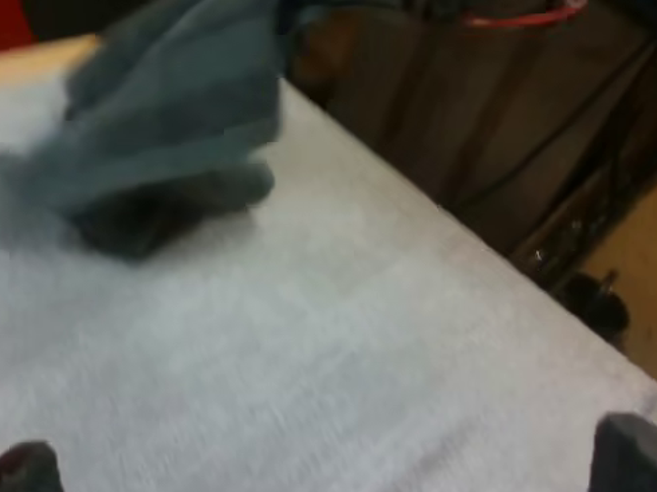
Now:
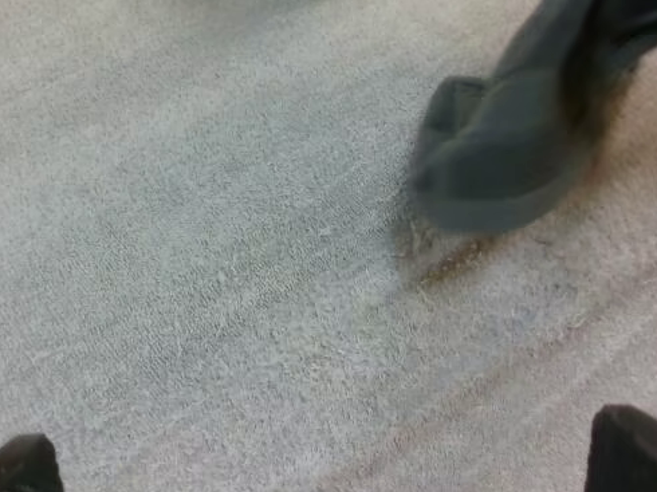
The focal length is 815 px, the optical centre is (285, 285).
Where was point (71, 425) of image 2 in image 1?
out of view
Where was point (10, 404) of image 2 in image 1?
out of view
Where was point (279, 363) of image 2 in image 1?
out of view
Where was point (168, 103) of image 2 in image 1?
[9, 387]
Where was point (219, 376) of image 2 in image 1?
out of view
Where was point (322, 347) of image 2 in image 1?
out of view
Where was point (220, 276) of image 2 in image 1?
out of view
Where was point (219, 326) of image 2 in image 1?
out of view
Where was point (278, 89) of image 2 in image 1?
[126, 367]
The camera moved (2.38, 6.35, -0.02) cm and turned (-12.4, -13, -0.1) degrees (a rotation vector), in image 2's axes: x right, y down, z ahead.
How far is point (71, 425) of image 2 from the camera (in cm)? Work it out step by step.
In image 1: out of view, so can't triangulate
Estimated depth ≈ 38.6 cm
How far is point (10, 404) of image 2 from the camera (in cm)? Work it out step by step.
In image 1: out of view, so can't triangulate
Estimated depth ≈ 38.8 cm
